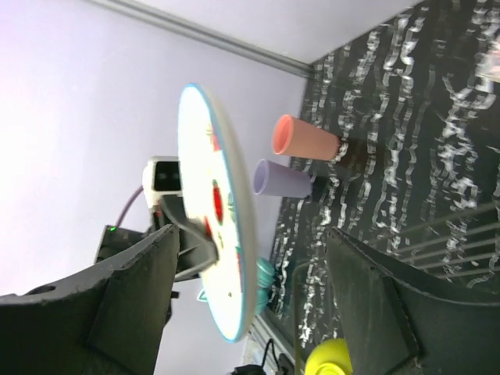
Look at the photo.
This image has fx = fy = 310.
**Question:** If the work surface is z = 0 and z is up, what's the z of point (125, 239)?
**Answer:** Its height is 15.6in.

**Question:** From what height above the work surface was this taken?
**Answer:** It's 15.5in up.

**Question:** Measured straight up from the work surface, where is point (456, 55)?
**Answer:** It's 0.0in up.

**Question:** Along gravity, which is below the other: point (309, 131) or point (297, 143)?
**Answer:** It's point (309, 131).

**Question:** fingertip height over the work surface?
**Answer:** I'd estimate 13.4in.

